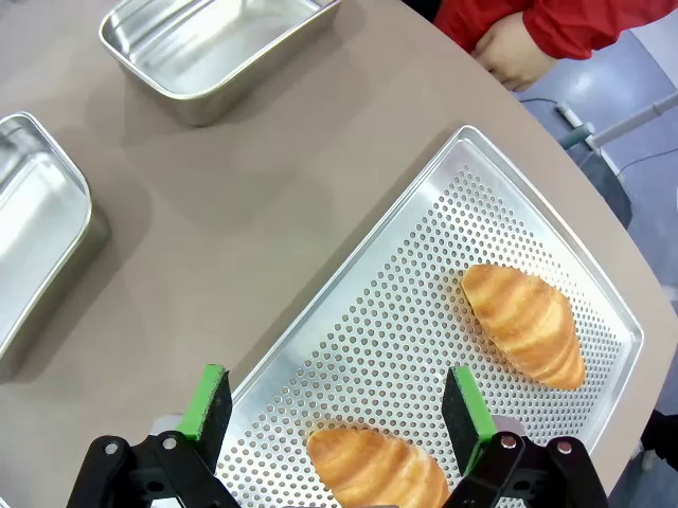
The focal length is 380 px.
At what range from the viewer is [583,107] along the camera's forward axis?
156.8 centimetres

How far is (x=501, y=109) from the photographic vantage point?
328 millimetres

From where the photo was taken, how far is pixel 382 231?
279 mm

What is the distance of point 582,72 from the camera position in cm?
162.5

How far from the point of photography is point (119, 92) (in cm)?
25.4

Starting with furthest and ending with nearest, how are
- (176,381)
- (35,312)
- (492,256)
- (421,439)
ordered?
(492,256), (421,439), (176,381), (35,312)

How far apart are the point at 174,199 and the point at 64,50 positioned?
20.4 centimetres

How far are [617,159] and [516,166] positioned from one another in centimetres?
182.4

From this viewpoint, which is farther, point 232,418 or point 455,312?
point 455,312

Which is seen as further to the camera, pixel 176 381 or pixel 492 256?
pixel 492 256

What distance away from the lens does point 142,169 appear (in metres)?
0.25

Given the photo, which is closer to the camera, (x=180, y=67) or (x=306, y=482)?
(x=306, y=482)

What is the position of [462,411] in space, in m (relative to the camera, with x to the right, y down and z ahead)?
(0.038, 0.047, 0.110)

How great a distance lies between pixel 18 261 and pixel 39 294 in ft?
0.27

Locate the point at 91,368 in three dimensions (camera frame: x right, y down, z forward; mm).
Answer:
(-175, 76, 223)

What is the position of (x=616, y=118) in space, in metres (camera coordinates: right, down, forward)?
(1.538, -0.801, 1.629)

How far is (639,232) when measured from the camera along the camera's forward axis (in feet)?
4.98

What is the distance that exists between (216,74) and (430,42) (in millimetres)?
204

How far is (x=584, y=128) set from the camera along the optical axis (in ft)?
4.43

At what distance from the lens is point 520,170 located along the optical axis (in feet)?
1.05

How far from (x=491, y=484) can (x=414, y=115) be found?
291mm

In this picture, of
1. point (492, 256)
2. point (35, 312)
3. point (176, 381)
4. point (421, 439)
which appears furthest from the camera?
point (492, 256)

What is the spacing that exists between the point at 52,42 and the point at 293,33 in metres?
0.25
